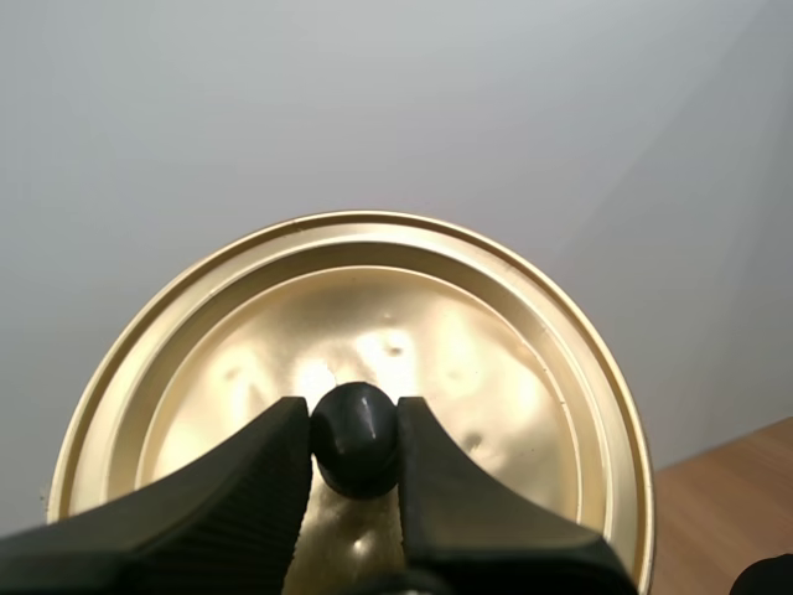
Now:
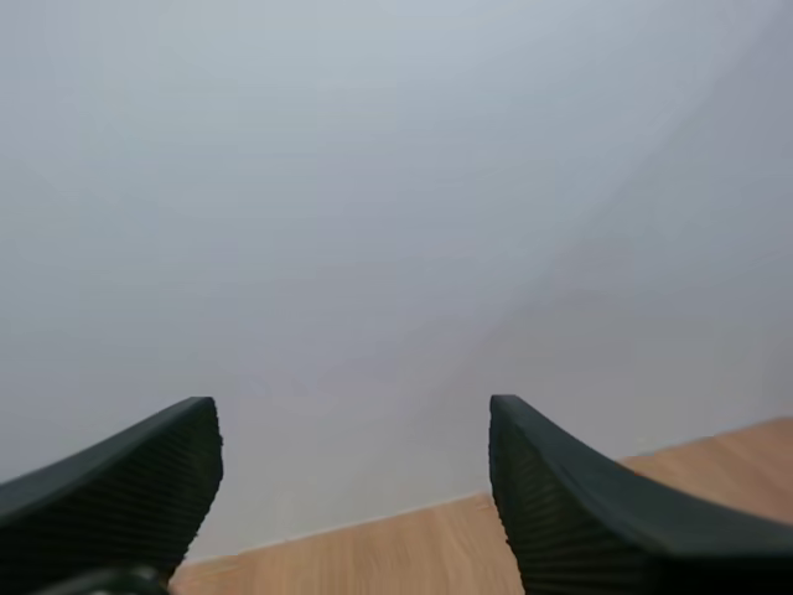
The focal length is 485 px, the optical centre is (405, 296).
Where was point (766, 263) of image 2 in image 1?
[645, 321]
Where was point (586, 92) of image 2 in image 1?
[490, 189]
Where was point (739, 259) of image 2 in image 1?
[623, 320]
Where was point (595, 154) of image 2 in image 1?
[500, 243]
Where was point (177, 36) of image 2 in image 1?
[79, 160]
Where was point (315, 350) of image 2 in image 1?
hidden
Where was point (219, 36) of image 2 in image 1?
[126, 158]
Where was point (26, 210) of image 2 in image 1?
out of view
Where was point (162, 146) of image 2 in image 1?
[71, 269]
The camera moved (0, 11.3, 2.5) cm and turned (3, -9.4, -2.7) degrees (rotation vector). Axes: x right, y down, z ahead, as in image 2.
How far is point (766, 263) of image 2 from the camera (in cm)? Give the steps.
In image 1: (645, 321)
Lens distortion: small
With the camera's turn undone = (645, 321) rotated by (-3, 9.4, 2.7) degrees = (753, 365)
Disparity in y = 365 − 263 = 102 px
Pixels from centre = 365 − 296 = 69 px
Depth = (focal length × move down − pixels from centre × move ahead) / disparity = (485 × 11.3 − 69 × 2.5) / 102 = (5480.5 − 172.5) / 102 = 5308 / 102 = 52.0 cm
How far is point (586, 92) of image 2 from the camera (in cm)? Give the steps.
In image 1: (490, 189)
Lens distortion: small
With the camera's turn undone = (490, 189) rotated by (-3, 9.4, 2.7) degrees = (579, 217)
Disparity in y = 217 − 92 = 125 px
Pixels from centre = 217 − 296 = -79 px
Depth = (focal length × move down − pixels from centre × move ahead) / disparity = (485 × 11.3 − (-79) × 2.5) / 125 = (5480.5 − (-197.5)) / 125 = 5678 / 125 = 45.4 cm
